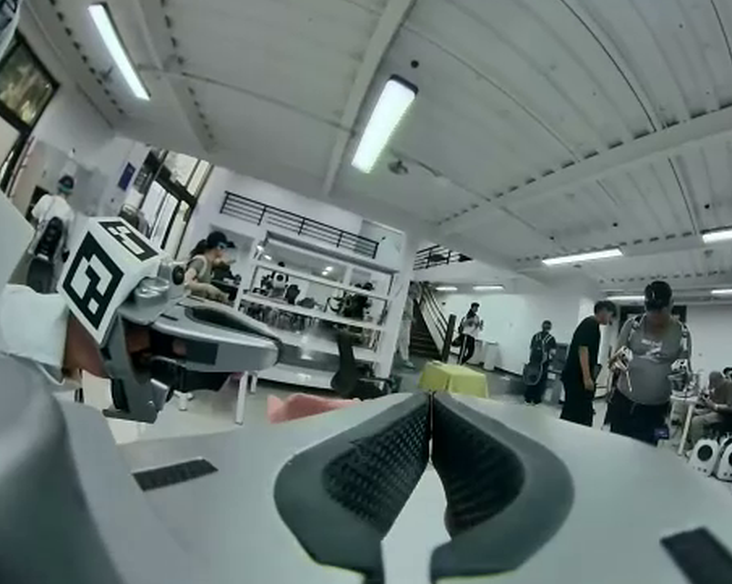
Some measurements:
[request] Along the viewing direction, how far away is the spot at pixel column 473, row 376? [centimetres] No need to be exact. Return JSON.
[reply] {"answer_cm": 310}
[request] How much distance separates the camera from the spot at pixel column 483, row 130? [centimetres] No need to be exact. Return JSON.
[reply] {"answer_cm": 177}
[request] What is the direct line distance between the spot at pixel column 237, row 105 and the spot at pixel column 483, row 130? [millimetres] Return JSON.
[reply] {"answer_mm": 2831}
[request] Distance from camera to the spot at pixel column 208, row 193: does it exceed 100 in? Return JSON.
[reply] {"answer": true}
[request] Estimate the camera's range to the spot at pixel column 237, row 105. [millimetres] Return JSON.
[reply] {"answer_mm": 2434}
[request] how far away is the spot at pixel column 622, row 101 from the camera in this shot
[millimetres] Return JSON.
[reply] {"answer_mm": 798}
